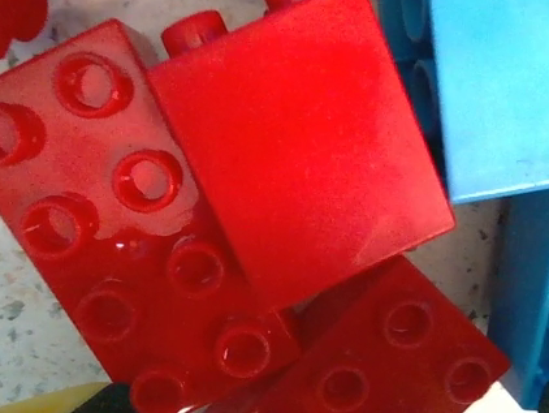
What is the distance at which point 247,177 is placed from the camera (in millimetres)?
73

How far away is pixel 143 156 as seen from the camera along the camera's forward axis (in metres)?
0.079

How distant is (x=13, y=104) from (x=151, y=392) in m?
0.051

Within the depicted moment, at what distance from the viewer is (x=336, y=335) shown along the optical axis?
0.088 metres

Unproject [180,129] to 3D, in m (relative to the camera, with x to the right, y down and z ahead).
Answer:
(-0.013, -0.010, 0.072)

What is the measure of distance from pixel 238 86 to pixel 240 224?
0.019 metres

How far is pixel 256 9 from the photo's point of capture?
0.322ft

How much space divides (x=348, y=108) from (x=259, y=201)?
0.059 ft

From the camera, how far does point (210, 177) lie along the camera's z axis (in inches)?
2.88

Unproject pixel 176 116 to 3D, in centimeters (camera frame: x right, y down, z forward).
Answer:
(-1.3, -1.2, 7.1)

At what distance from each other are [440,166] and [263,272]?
0.033 meters

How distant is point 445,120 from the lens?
7.4 cm

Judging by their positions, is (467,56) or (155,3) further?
(155,3)

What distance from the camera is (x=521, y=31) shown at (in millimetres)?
71

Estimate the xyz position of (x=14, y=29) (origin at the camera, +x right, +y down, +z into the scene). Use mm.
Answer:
(-39, -27, 83)

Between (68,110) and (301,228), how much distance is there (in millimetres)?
38

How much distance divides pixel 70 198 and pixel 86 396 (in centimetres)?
3.2

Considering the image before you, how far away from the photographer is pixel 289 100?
0.232ft

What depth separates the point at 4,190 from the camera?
0.082 meters
